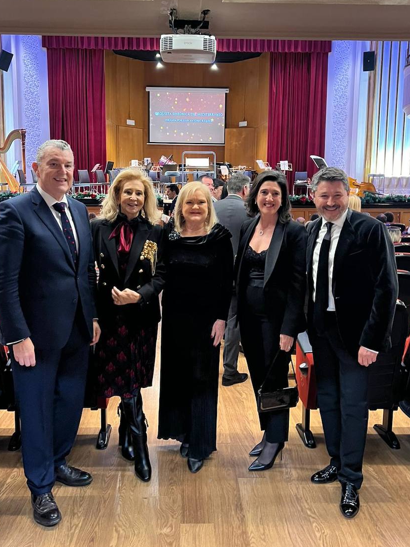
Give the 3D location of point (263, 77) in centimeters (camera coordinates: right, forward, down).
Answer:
(199, 1660, -669)

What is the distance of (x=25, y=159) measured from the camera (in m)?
12.5

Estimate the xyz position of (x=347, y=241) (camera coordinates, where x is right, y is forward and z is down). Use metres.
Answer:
(0.65, 2.25, -0.15)

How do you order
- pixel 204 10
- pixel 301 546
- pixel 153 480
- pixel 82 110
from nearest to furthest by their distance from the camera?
pixel 301 546 → pixel 153 480 → pixel 204 10 → pixel 82 110

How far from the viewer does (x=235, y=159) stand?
17.3 m

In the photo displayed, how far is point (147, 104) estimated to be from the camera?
17.2 metres

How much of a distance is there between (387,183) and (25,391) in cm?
1488

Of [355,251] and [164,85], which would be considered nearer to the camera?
[355,251]

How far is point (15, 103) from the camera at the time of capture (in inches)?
559

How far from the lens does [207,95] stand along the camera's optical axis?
17.2m

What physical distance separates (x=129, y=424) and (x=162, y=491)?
370 mm

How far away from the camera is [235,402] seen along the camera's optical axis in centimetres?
348

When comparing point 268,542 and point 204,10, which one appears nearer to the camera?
point 268,542

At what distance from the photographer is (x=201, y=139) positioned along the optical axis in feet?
56.8

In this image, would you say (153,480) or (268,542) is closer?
(268,542)

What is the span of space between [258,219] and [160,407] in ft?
3.75

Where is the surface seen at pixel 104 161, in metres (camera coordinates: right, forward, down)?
(-3.28, 16.02, -3.68)

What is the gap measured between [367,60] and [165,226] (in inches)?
537

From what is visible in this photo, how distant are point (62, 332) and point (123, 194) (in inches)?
28.1

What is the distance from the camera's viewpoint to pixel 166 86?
56.4 feet

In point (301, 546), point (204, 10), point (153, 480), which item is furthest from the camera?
point (204, 10)

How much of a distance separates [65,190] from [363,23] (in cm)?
306

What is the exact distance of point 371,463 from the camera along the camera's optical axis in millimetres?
2714
